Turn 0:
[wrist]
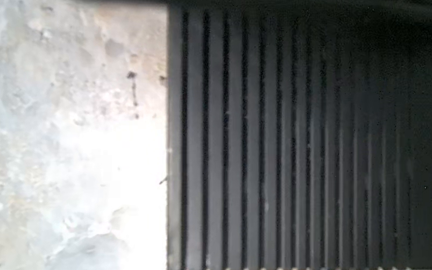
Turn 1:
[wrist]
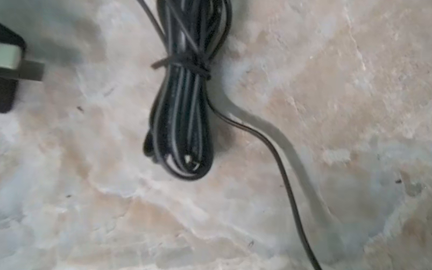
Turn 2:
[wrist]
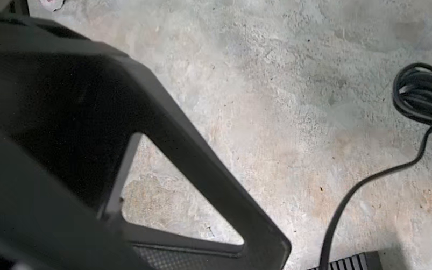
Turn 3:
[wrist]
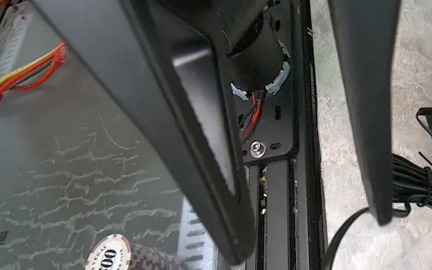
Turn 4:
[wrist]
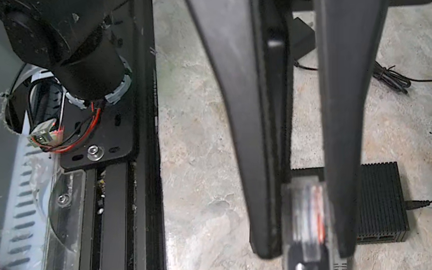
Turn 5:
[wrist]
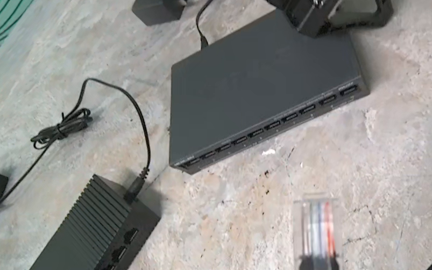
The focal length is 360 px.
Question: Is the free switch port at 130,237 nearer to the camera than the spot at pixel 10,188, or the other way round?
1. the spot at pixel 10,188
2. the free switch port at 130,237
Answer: 2. the free switch port at 130,237

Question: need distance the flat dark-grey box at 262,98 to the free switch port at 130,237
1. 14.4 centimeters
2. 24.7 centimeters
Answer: 1. 14.4 centimeters

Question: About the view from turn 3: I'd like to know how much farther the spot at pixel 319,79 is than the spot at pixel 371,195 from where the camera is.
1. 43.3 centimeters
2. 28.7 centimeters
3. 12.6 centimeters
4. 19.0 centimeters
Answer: 2. 28.7 centimeters

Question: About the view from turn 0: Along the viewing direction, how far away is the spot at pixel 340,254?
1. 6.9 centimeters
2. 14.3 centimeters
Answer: 1. 6.9 centimeters

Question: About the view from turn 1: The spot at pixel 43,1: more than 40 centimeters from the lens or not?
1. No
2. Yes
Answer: 1. No

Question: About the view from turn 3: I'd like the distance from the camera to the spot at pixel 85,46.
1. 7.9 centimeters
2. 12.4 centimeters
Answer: 1. 7.9 centimeters

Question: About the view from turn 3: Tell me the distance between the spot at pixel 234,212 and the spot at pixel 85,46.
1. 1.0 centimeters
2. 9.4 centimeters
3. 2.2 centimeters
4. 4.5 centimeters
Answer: 4. 4.5 centimeters

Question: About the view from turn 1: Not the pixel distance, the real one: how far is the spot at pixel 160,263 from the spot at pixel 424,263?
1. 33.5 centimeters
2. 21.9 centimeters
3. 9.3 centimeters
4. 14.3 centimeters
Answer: 3. 9.3 centimeters

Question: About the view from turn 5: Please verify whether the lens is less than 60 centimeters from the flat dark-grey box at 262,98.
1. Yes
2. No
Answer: 1. Yes

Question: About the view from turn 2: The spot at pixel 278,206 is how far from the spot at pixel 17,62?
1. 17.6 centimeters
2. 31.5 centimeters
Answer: 1. 17.6 centimeters

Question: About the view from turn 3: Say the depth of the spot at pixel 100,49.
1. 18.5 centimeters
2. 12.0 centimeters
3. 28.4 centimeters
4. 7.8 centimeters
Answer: 4. 7.8 centimeters

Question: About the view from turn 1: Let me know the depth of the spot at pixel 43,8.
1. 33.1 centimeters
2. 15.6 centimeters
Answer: 2. 15.6 centimeters

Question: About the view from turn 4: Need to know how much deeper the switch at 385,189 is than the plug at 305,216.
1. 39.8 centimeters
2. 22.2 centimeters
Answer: 2. 22.2 centimeters

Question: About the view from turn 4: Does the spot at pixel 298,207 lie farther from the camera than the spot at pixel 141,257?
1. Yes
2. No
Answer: 2. No

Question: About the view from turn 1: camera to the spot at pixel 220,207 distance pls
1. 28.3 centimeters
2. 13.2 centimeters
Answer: 2. 13.2 centimeters

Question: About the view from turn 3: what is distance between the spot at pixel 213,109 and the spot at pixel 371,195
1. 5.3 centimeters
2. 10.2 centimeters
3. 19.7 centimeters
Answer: 1. 5.3 centimeters

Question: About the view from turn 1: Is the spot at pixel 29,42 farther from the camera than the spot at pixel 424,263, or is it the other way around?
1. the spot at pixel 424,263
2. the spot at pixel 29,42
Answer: 2. the spot at pixel 29,42

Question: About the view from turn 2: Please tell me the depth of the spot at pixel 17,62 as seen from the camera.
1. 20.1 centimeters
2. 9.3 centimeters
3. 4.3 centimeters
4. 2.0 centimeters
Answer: 2. 9.3 centimeters

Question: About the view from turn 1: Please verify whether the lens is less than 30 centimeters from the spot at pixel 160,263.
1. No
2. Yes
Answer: 2. Yes

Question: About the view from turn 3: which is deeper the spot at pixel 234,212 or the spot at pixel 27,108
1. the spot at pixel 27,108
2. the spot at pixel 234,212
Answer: 1. the spot at pixel 27,108

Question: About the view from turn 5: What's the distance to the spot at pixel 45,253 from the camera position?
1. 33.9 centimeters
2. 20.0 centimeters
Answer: 1. 33.9 centimeters

